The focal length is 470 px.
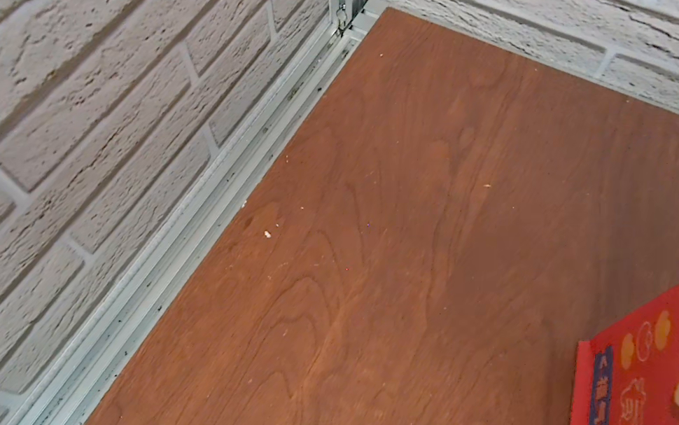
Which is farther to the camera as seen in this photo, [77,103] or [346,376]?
[346,376]

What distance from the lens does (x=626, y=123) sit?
45.8cm

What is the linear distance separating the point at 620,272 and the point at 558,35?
0.798ft

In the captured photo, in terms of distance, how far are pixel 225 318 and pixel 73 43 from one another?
0.700 feet

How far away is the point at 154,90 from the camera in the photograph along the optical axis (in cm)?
36.8

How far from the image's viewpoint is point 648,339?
0.293 meters

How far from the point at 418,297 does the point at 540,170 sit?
166mm

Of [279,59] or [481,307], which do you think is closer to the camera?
[481,307]

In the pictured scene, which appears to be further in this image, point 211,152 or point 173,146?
point 211,152

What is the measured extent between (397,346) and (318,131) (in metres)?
0.207

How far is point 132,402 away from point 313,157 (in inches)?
9.62

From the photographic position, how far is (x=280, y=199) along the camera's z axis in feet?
1.405

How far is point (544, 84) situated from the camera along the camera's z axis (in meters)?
0.483

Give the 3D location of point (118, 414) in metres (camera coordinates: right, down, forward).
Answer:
(-0.165, 0.141, 0.348)

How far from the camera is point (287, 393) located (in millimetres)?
354

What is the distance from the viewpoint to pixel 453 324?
0.375 metres

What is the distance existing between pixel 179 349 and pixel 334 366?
0.403 feet

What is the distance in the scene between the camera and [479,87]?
0.483m

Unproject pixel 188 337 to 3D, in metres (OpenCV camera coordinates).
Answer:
(-0.121, 0.093, 0.373)

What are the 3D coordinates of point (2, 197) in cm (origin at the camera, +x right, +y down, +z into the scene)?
(-21.1, -0.9, 28.9)

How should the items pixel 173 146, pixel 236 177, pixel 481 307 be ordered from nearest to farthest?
1. pixel 481 307
2. pixel 173 146
3. pixel 236 177

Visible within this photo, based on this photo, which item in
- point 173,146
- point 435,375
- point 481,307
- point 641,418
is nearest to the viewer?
point 641,418

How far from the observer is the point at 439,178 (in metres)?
0.436
